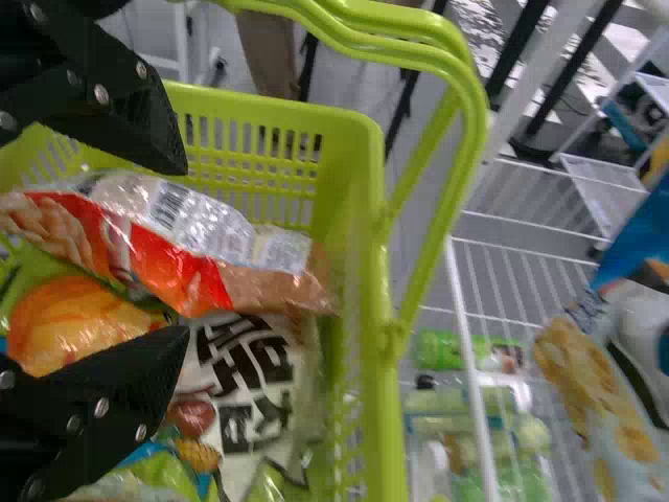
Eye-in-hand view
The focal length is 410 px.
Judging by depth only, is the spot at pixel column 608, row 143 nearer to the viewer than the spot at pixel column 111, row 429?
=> No.
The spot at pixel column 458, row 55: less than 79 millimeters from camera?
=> No.
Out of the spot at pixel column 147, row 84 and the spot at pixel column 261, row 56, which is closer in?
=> spot at pixel column 147, row 84
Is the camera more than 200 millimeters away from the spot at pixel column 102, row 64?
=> No.
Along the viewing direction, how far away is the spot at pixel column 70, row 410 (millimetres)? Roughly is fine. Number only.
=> 105
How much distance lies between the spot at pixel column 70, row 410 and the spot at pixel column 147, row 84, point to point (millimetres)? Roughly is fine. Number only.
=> 102
